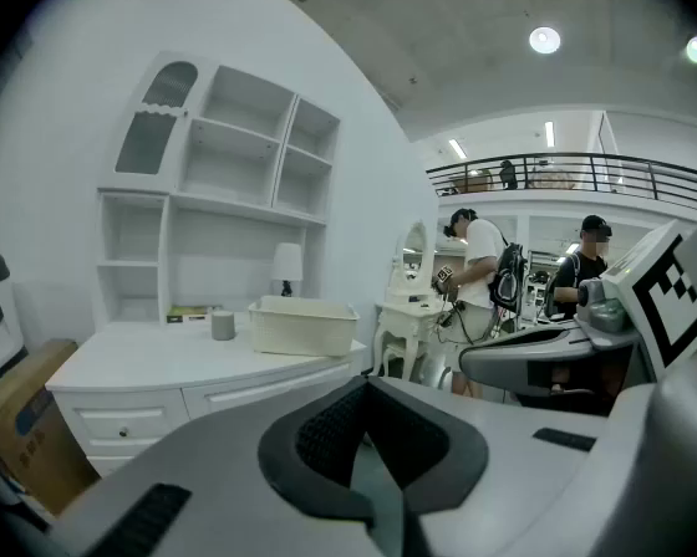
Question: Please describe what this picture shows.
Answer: The picture shows a wide-angle indoor view of a white desk with shelving that holds a lamp, a basket and a grey cylindrical object, with two people wearing caps near a vanity table, a railed upper level in the background, and grey and black equipment in the foreground.

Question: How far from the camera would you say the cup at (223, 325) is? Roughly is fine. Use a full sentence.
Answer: From the lens, the cup at (223, 325) is about 0.6 m away.

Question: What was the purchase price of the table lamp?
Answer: The price of the lamp cannot be determined from the photo.

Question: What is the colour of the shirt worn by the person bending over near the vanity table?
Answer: White.

